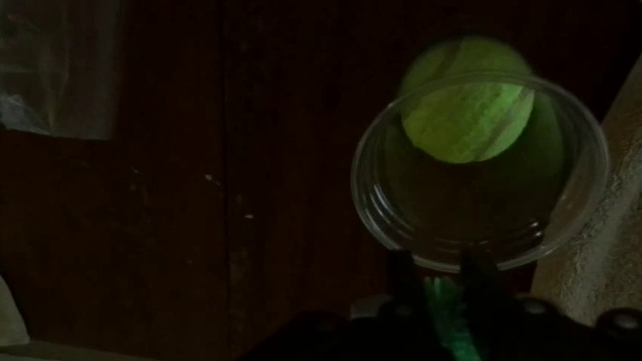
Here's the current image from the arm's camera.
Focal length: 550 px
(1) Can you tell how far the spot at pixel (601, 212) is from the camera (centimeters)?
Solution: 30.3
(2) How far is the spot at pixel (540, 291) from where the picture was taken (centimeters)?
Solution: 35.6
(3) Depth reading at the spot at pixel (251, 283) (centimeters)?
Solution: 42.8
